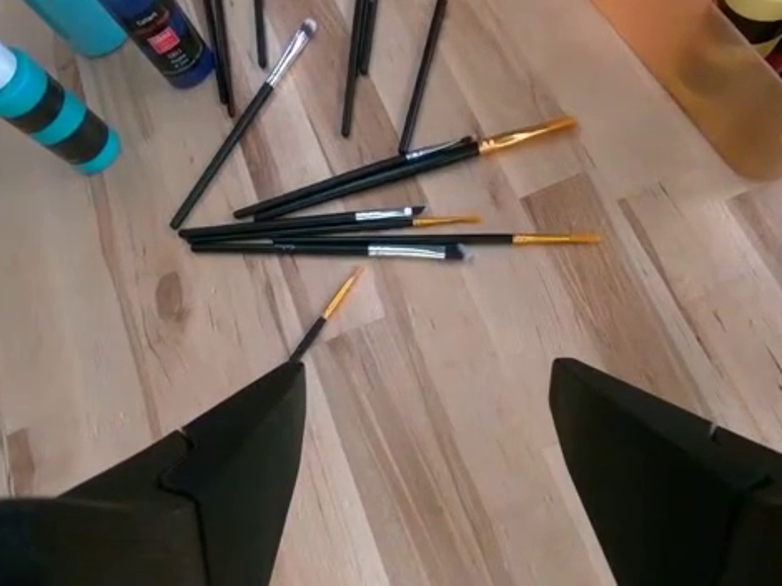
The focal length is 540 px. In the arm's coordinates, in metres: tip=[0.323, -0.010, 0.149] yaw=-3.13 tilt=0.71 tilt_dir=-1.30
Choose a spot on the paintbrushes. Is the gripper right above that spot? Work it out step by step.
Paintbrushes: at (376, 222)
Where the gripper would land: (481, 429)
Offset right in the picture ≈ -0.050 m
Offset up in the picture ≈ 0.108 m
Picture right, in the arm's axes = (cos(yaw), sin(yaw)) = (cos(-3.13), sin(-3.13)) = (-1.000, -0.012)
Picture up, in the arm's axes = (-sin(yaw), cos(yaw)) = (0.012, -1.000)
Move = offset right × picture right + offset up × picture up = -0.050 × (-1.000, -0.012) + 0.108 × (0.012, -1.000) = (0.051, -0.107) m
Goal = tip + move = (0.323, -0.010) + (0.051, -0.107) = (0.374, -0.117) m
Distance to move = √(0.051² + (-0.107)²) = 0.119 m
Lined up (within 0.02 m)? 0.119 ≥ 0.02, so no
